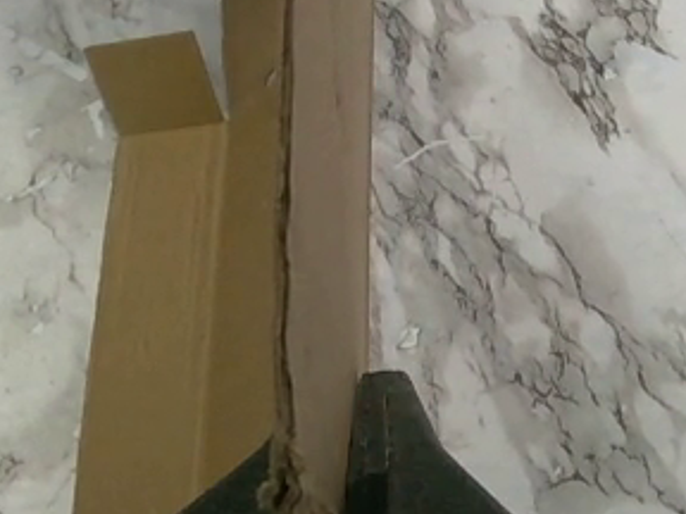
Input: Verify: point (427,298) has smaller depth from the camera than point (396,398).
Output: no
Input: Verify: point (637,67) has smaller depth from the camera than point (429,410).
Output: no
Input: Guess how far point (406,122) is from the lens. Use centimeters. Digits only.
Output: 38.9
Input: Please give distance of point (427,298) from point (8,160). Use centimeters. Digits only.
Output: 17.6
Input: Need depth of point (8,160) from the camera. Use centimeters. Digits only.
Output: 38.2
